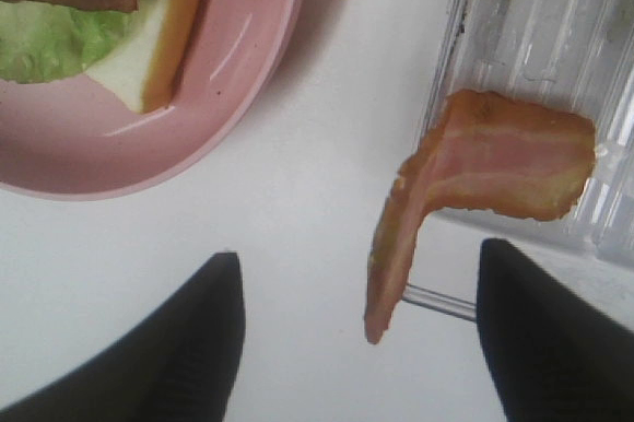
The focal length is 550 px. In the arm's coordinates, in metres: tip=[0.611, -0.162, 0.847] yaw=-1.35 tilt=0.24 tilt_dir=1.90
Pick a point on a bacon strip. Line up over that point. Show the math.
Bacon strip: pixel (514, 157)
Spot straight below the gripper: (405, 131)
Offset right in the picture ≈ 0.040 m
Offset up in the picture ≈ -0.002 m
Picture right, in the arm's axes = (cos(yaw), sin(yaw)) = (cos(-1.35), sin(-1.35)) = (0.219, -0.976)
Picture up, in the arm's axes = (-sin(yaw), cos(yaw)) = (0.976, 0.219)
Move = offset right × picture right + offset up × picture up = 0.040 × (0.219, -0.976) + (-0.002) × (0.976, 0.219) = (0.007, -0.039) m
New position = tip + move = (0.611, -0.162) + (0.007, -0.039) = (0.618, -0.201) m
Length of the move = √(0.007² + (-0.039)²) = 0.040 m
Already lined up (within 0.02 m)? 0.040 ≥ 0.02, so no
